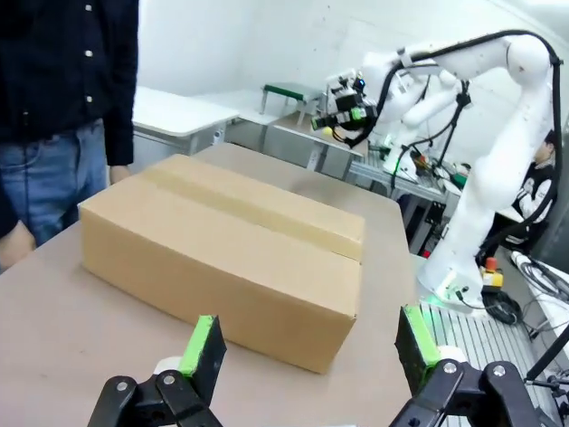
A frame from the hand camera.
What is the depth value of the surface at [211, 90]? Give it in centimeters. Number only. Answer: 277.3
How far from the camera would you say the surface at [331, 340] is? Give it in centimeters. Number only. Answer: 33.5
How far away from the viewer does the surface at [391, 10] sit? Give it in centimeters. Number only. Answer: 267.6
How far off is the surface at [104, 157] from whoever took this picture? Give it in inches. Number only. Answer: 26.0
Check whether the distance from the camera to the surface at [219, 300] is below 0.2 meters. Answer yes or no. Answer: no
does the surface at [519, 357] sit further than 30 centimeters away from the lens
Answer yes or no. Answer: yes
